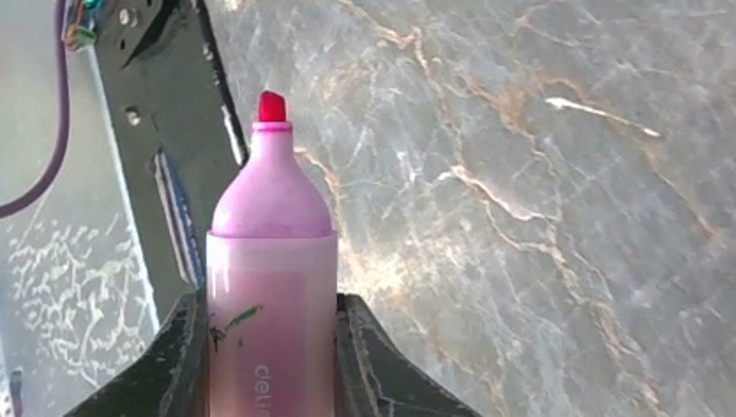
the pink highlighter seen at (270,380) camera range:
13 centimetres.
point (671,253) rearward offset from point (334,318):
6 centimetres.
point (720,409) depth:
19 centimetres.
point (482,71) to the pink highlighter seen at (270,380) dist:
13 centimetres.
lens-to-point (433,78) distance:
25 centimetres.
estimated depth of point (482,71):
24 centimetres.
